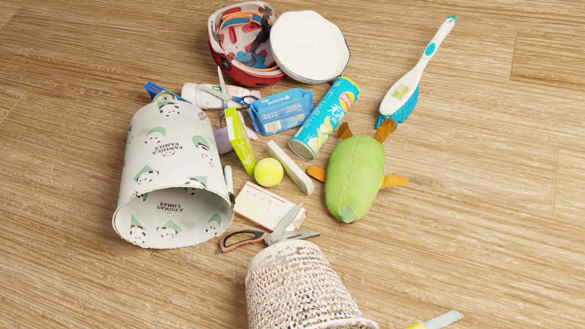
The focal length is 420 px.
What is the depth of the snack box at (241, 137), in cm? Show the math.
Edges: (226, 108), (253, 174)
Real span parallel to the image plane ≈ 15.8 cm
Apparent span = √((253 − 226)² + (174 − 108)²) = 71 px
Depth = focal length × real span / apparent span = 420 × 15.8 / 71 = 93.5 cm
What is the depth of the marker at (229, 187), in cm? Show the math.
Edges: (227, 164), (231, 204)
Real span parallel to the image plane ≈ 9.1 cm
Apparent span = √((231 − 227)² + (204 − 164)²) = 40 px
Depth = focal length × real span / apparent span = 420 × 9.1 / 40 = 95.5 cm
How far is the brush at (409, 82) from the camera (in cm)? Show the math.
Edges: (456, 19), (376, 128)
Real span parallel to the image plane ≈ 32.1 cm
Apparent span = √((456 − 376)² + (128 − 19)²) = 135 px
Depth = focal length × real span / apparent span = 420 × 32.1 / 135 = 99.9 cm
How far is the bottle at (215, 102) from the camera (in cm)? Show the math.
Edges: (180, 93), (260, 97)
Real span parallel to the image plane ≈ 20.3 cm
Apparent span = √((260 − 180)² + (97 − 93)²) = 80 px
Depth = focal length × real span / apparent span = 420 × 20.3 / 80 = 106.6 cm
